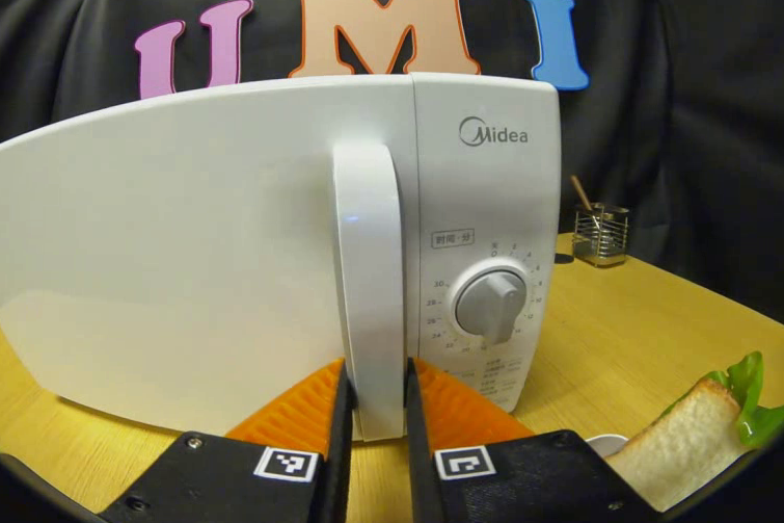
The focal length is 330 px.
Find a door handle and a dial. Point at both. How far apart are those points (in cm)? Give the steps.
Door handle: at (368, 276), depth ≈ 10.5 cm
Dial: at (490, 304), depth ≈ 14.0 cm
Offset across the image ≈ 6.0 cm
Depth offset = 14.0 - 10.5 = 3.5 cm
Total distance = sqrt(offset across the image^2 + depth offset^2) = sqrt(6.0^2 + 3.5^2) = 6.9 cm
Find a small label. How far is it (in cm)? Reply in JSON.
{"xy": [449, 239], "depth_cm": 13.7}
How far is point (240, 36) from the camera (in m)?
0.507
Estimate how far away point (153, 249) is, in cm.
12.5
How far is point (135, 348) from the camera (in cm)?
13.9
